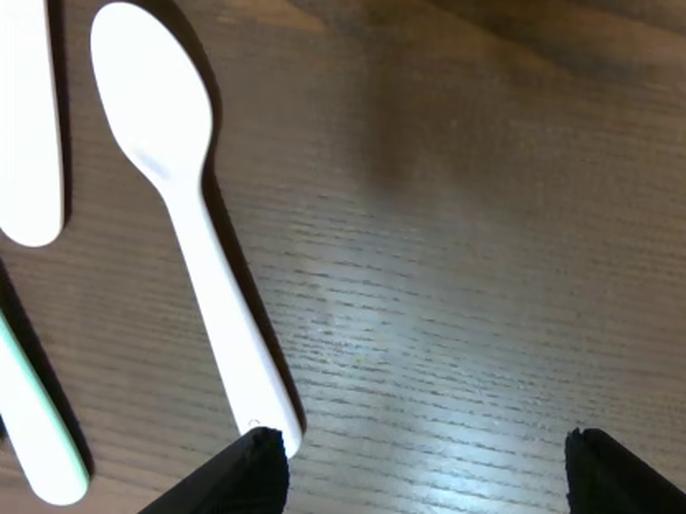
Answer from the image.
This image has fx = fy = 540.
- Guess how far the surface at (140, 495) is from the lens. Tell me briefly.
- Along the camera's viewing axis, the surface at (140, 495) is 22.3 cm out.
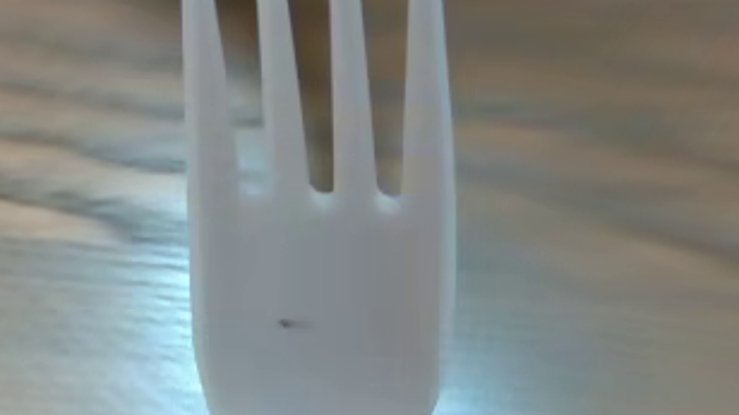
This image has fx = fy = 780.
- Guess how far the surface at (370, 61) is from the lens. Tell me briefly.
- Along the camera's viewing axis, the surface at (370, 61) is 16.3 cm out.
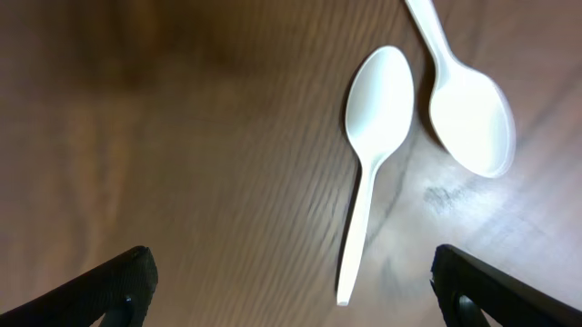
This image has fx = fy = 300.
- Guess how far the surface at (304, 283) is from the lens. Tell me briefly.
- Along the camera's viewing axis, the surface at (304, 283) is 20.6 cm out.
